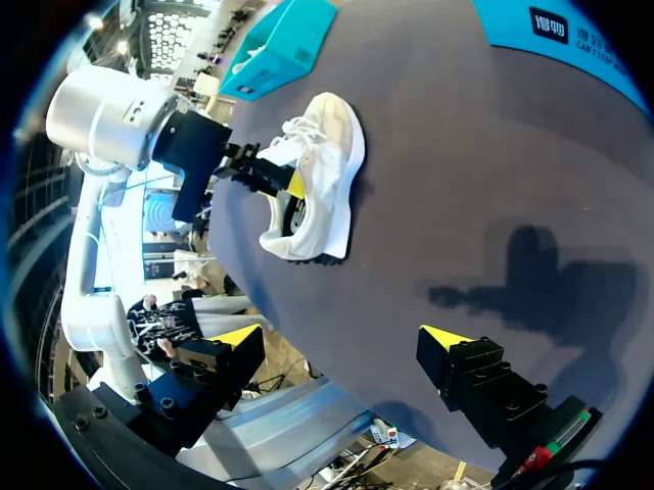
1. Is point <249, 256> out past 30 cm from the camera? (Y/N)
Y.
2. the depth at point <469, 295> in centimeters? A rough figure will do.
22 cm.
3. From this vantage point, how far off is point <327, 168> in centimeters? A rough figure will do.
27 cm.
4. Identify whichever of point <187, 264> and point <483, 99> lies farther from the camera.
Point <187, 264>.
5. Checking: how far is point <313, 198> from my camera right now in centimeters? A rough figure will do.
26 cm.
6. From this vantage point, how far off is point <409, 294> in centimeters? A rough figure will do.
27 cm.
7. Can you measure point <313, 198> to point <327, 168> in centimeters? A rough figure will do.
5 cm.
